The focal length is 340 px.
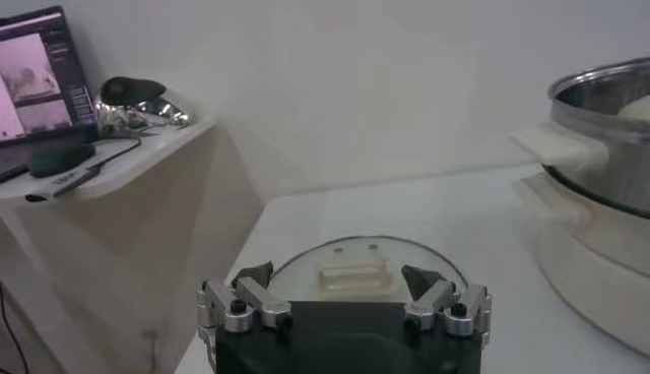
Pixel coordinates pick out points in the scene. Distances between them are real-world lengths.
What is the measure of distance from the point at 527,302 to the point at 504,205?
0.696 ft

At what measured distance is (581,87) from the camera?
37.8 cm

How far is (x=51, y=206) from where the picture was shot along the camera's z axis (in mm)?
885

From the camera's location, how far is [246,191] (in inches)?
31.05

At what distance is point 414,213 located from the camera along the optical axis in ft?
1.936

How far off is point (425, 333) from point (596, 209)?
24.0cm

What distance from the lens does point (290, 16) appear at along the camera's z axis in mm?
608

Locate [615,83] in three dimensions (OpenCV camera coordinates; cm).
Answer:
(33.4, -12.0, 38.1)

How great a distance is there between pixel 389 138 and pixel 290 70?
0.238 m

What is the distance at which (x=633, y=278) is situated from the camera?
0.927 ft

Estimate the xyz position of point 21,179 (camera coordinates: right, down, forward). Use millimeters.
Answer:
(-464, -14, 503)

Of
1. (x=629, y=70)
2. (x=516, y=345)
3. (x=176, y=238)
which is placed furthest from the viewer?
(x=176, y=238)

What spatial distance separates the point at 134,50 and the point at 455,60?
63.0 cm

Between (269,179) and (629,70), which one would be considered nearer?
(629,70)

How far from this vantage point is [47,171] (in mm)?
485

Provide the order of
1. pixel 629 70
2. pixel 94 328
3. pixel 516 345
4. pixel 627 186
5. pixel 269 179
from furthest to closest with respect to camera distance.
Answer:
pixel 94 328, pixel 269 179, pixel 629 70, pixel 516 345, pixel 627 186

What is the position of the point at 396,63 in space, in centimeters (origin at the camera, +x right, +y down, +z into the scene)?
(13.0, -23.2, 61.9)

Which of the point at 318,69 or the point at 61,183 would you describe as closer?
the point at 61,183

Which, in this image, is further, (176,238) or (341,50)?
(176,238)

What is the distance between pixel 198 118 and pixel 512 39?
2.003 feet

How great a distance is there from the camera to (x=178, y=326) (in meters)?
1.036

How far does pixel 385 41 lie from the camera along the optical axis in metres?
0.605

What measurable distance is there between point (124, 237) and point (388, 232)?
73.7 cm
